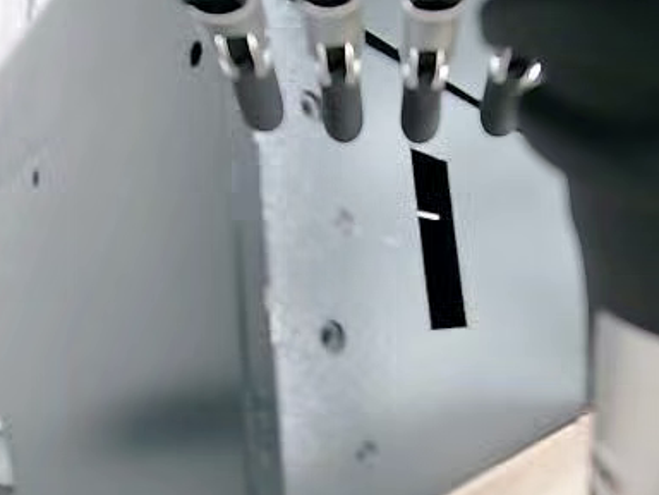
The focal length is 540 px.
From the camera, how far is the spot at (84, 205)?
around 32.1 centimeters
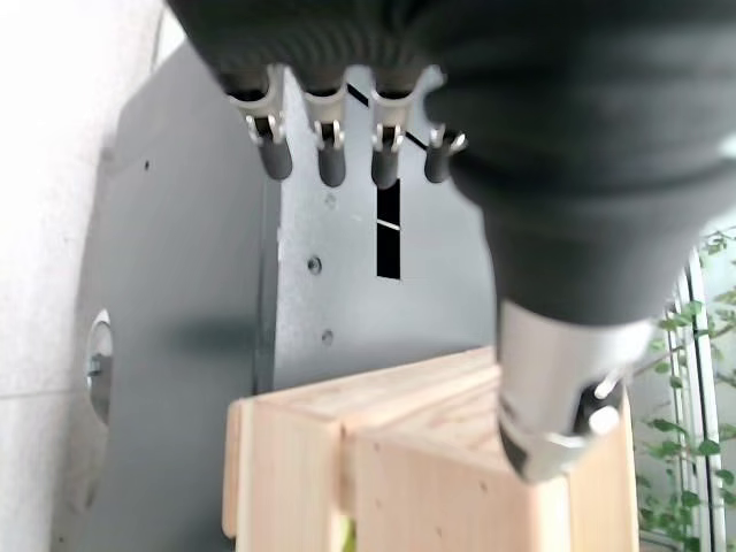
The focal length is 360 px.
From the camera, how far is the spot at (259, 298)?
around 21.5 centimeters
